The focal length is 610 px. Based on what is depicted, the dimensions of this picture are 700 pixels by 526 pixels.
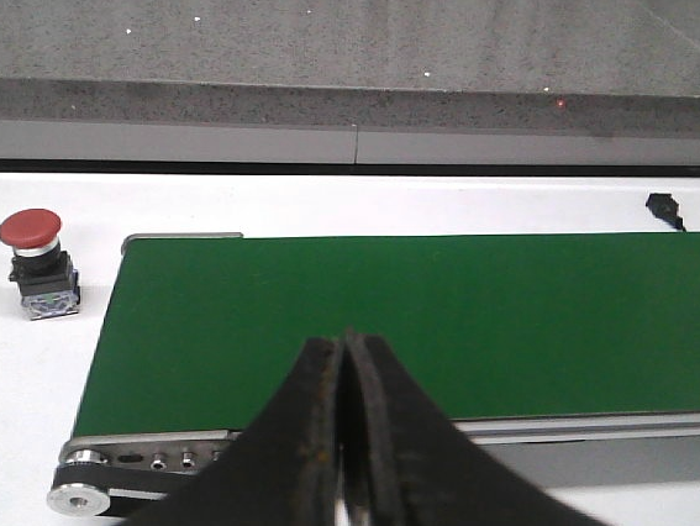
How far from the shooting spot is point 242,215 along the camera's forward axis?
55.1 centimetres

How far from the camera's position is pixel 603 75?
59.6cm

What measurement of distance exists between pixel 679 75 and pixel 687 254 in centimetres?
26.4

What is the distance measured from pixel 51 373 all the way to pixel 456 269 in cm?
27.9

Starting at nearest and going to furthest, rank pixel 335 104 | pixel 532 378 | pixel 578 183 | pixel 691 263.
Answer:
1. pixel 532 378
2. pixel 691 263
3. pixel 335 104
4. pixel 578 183

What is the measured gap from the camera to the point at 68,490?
27.6cm

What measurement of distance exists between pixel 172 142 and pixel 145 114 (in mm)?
39

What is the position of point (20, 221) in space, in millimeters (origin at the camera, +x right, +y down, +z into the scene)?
(-221, -28, 407)

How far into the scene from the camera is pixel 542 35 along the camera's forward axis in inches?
26.43

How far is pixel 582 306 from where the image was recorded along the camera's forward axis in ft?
1.274

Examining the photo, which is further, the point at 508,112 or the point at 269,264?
the point at 508,112

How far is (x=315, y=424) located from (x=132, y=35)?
0.611m

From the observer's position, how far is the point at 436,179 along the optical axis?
0.615 metres

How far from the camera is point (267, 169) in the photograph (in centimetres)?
60.6

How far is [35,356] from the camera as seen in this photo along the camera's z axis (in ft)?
1.370

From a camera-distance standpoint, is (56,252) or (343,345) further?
(56,252)

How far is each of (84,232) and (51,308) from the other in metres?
0.098

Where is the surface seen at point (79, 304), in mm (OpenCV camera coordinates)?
(-203, 31, 457)

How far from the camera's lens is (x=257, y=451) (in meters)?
0.072

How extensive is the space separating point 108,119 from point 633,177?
1.735ft

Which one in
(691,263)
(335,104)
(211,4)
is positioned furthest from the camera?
(211,4)

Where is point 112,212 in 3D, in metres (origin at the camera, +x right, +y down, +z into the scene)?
(-0.211, -0.045, 0.539)

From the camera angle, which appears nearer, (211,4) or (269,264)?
(269,264)
